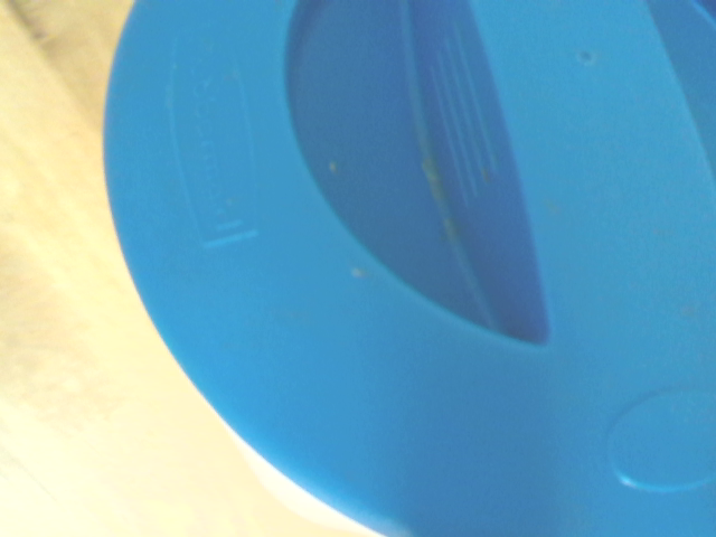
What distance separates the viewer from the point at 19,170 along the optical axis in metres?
0.294

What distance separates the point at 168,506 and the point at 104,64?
0.245 metres

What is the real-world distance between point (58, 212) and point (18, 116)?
4.4cm

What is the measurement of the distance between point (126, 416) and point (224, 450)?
60 millimetres

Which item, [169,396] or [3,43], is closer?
[3,43]

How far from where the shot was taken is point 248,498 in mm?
407

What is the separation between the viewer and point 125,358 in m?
0.345

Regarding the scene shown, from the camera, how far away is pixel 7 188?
0.969ft

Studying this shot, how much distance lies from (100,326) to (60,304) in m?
0.021

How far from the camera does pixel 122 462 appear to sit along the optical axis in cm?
36.9

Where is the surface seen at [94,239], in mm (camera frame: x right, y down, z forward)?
(-123, -10, 316)

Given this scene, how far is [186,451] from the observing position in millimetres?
379

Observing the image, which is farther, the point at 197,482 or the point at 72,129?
the point at 197,482

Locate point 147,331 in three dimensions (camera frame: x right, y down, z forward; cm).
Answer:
(-10.7, 3.5, 34.3)

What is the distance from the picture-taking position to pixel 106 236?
0.319m

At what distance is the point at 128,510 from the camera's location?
15.06 inches

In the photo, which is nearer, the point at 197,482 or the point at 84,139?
the point at 84,139
